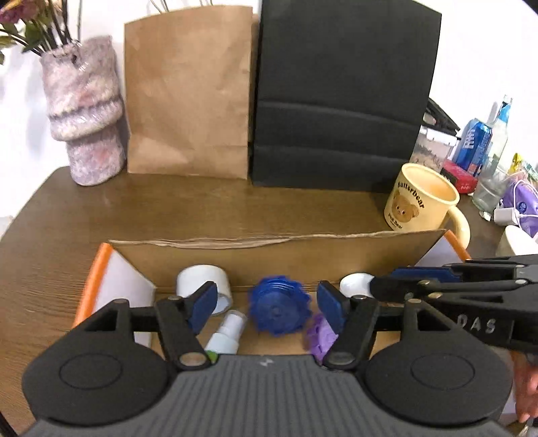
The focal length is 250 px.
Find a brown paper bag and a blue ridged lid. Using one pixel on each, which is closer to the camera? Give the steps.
Brown paper bag: at (188, 101), depth ~ 31.8 cm
Blue ridged lid: at (277, 308), depth ~ 19.8 cm
Compare the depths: 19.8 < 31.8
Answer: blue ridged lid
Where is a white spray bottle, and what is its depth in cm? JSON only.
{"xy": [225, 333], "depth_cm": 17.6}
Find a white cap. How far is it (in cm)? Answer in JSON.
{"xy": [356, 284], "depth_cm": 22.6}
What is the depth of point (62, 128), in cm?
25.6
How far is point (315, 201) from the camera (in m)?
0.359
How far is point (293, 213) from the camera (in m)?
0.333
